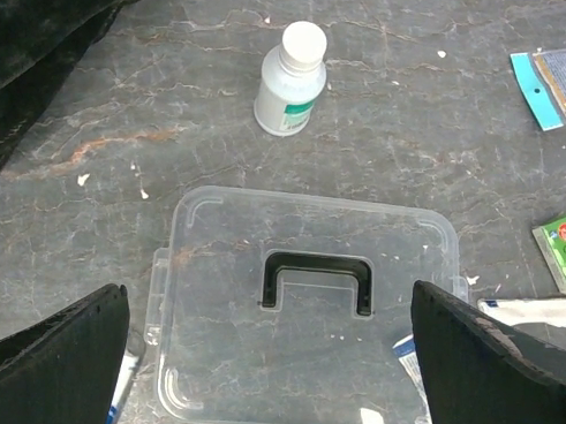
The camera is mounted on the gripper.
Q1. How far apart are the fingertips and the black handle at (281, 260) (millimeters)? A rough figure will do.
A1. 208

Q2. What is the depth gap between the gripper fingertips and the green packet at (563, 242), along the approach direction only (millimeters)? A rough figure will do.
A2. 164

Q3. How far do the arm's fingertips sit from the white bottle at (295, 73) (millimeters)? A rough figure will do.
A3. 219

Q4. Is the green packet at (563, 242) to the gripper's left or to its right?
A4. right

